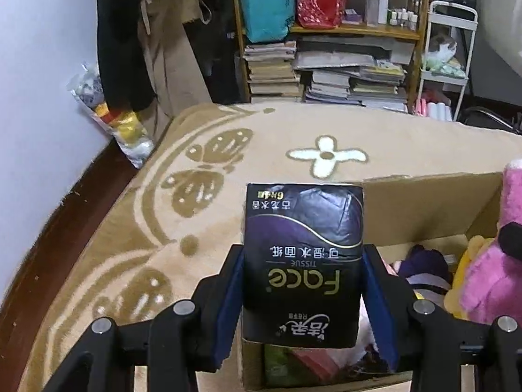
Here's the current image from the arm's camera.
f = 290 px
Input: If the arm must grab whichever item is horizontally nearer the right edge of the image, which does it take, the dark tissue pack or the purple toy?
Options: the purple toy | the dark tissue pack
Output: the purple toy
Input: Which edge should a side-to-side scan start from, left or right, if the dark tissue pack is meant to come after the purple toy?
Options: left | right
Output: right
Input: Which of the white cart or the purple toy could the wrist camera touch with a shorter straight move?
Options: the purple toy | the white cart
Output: the purple toy
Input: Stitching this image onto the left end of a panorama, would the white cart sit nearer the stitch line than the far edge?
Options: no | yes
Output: yes
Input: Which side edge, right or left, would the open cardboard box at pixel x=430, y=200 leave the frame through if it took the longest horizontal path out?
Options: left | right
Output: left
